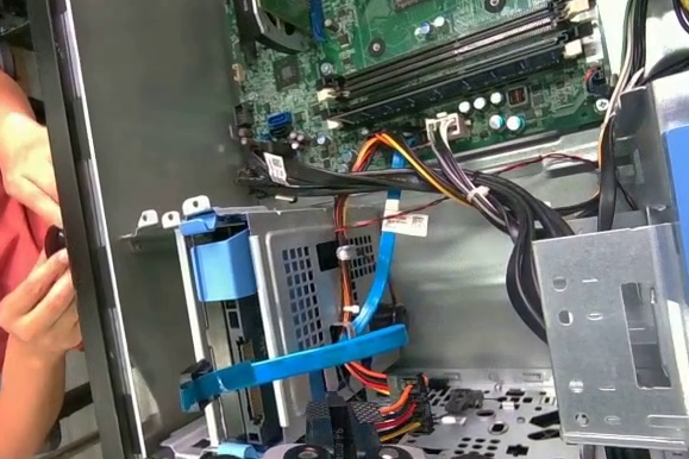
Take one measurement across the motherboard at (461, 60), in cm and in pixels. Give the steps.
Actual span ≈ 25.7 cm
Edges: (233, 60), (606, 60)
Span in pixels = 606 - 233 = 373 px
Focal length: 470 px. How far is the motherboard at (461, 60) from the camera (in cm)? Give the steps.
Depth = focal length * actual span / span in pixels = 470 * 25.7 / 373 = 32.4 cm
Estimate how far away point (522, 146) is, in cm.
27.5
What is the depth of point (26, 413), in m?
0.587
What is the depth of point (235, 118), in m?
0.370
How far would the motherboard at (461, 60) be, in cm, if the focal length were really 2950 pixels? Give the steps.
Depth = focal length * actual span / span in pixels = 2950 * 25.7 / 373 = 203.3 cm
